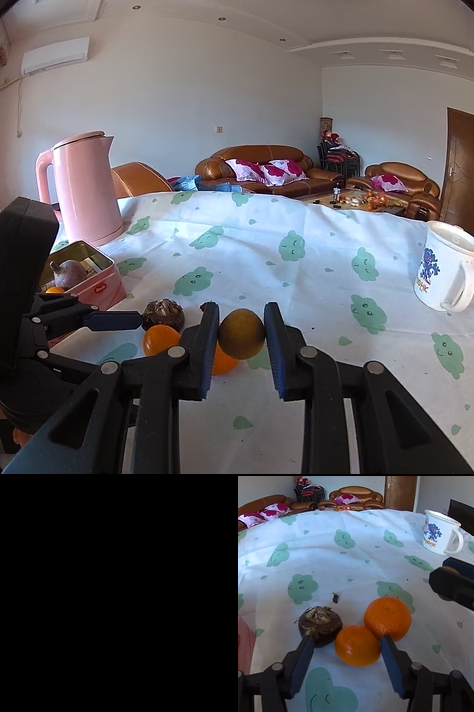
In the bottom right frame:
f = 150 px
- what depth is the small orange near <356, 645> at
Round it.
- 11 centimeters.
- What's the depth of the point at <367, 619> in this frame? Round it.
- 13 centimeters.
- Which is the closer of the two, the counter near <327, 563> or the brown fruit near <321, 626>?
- The brown fruit.
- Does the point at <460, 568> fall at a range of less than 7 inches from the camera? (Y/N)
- Y.
